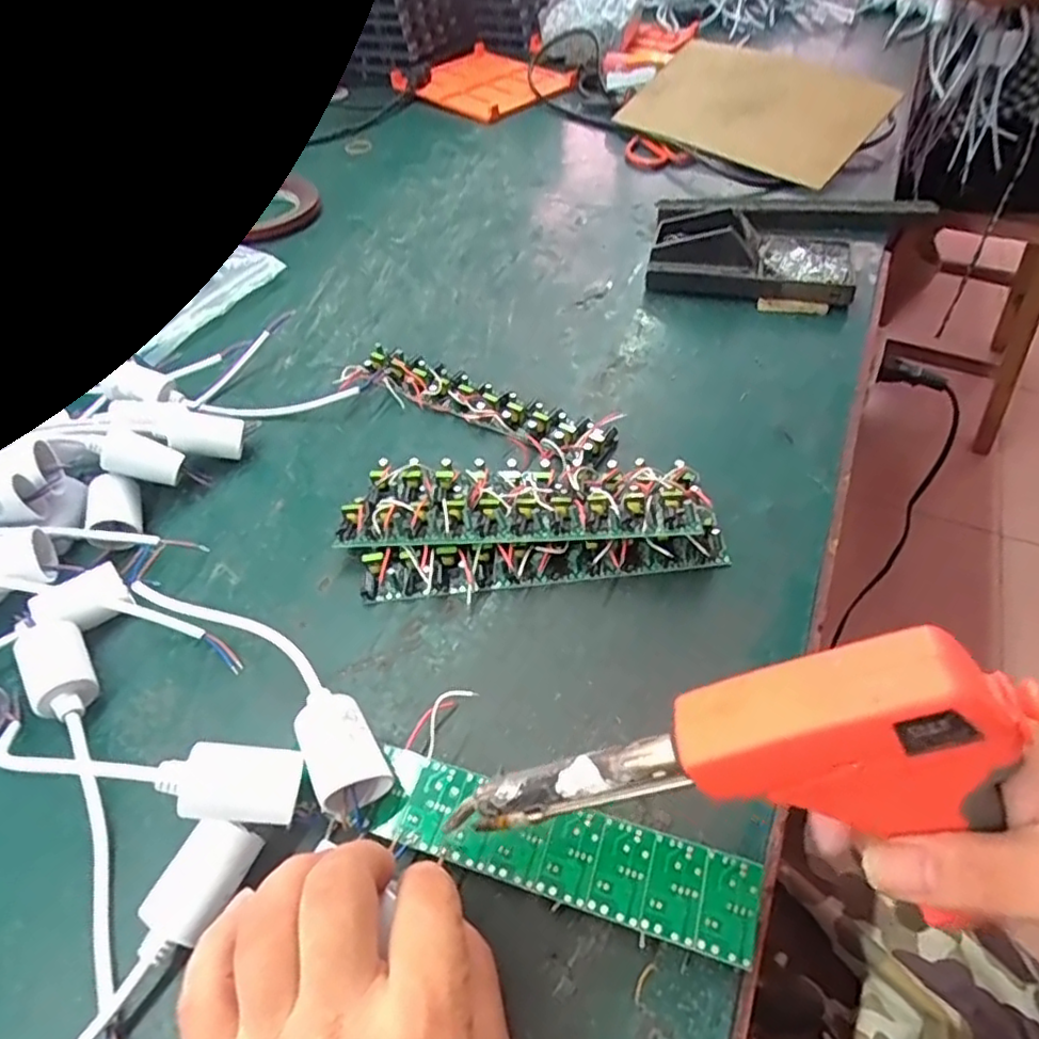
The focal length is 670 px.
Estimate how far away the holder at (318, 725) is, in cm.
32.9
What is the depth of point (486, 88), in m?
0.903
